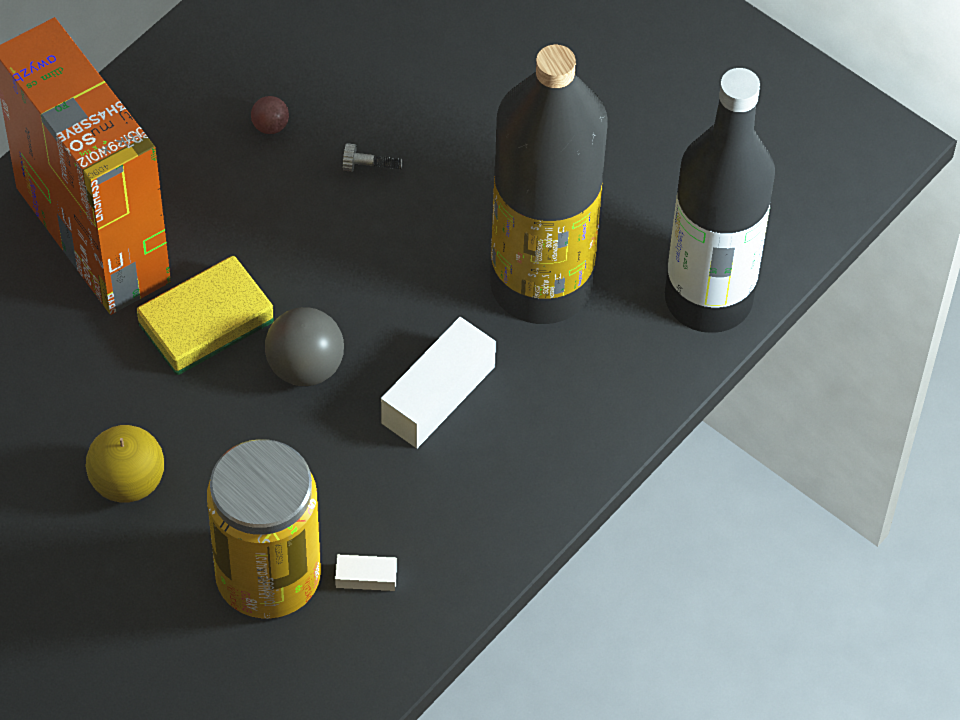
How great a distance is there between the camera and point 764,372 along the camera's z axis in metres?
3.41

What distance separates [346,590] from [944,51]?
72.4 cm

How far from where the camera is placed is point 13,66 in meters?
2.60

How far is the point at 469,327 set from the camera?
2.66 meters

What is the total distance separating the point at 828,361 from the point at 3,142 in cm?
105.9

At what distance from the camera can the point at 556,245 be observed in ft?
8.57

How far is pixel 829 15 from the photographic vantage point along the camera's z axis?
2.89 metres

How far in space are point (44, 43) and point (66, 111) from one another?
0.235 ft

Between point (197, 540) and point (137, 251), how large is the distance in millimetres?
250

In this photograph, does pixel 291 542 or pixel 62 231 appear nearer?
pixel 291 542

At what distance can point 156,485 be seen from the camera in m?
2.60

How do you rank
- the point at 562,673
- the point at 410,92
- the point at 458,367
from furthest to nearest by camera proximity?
the point at 562,673 > the point at 410,92 > the point at 458,367

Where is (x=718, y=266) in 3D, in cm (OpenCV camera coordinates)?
(19.5, -7.7, 262.5)

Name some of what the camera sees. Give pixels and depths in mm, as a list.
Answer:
- block (366, 572): 2568 mm

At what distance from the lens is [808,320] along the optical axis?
3277 mm

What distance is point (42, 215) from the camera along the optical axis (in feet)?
8.99

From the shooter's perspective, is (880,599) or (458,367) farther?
(880,599)

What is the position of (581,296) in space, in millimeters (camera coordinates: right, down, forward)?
(86, -54, 2703)
